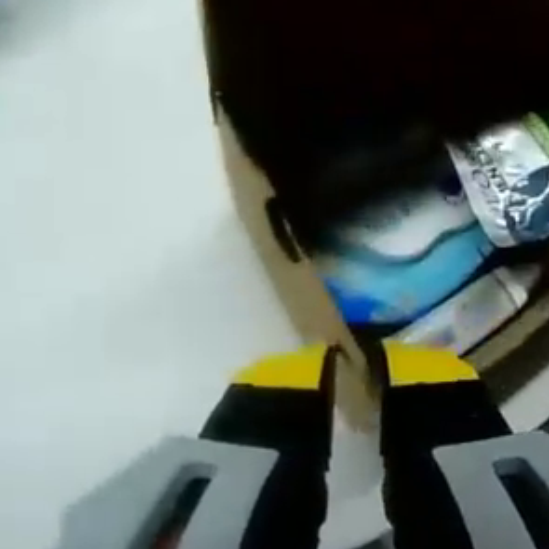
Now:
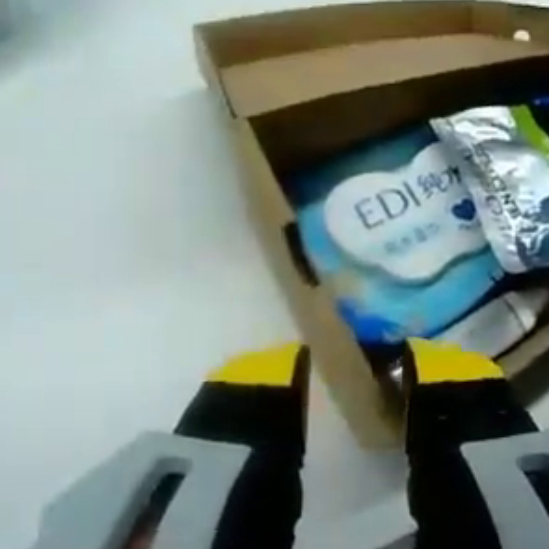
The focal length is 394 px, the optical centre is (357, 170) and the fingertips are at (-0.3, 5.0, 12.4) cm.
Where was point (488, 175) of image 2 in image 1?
[473, 149]
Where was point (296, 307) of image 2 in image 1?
[283, 288]
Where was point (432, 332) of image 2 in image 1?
[421, 311]
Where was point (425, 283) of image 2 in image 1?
[412, 260]
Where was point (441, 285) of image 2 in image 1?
[430, 262]
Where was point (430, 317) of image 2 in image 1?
[419, 294]
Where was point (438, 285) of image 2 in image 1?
[426, 262]
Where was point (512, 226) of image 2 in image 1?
[500, 199]
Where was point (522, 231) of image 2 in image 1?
[510, 205]
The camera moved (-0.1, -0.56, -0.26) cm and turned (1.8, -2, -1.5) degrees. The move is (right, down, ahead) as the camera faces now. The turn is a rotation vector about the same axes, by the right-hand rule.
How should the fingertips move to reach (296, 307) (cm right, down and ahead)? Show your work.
Same point in image 1: (283, 288)
Lens distortion: small
Without the rotation = (283, 288) rotated by (-1.8, 2, 1.5) degrees = (293, 299)
Disparity in y = 299 − 307 = -8 px, too small to triangulate
Estimated depth ≈ 19.4 cm
Right of the camera ≈ -3.1 cm
Down from the camera ≈ 7.1 cm
Offset = (right, down, depth) − fingertips = (-3.1, 7.1, 19.4) − (-0.3, 5.0, 12.4) = (-2.8, 2.1, 7.0) cm
Between the fingers? no
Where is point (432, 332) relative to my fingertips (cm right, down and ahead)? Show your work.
Same point in image 1: (421, 311)
Lens distortion: too large to triangulate
Estimated depth ≈ 19.4 cm
Right of the camera ≈ 4.0 cm
Down from the camera ≈ 8.6 cm
Offset = (right, down, depth) − fingertips = (4.0, 8.6, 19.4) − (-0.3, 5.0, 12.4) = (4.3, 3.6, 7.0) cm
Between the fingers? no
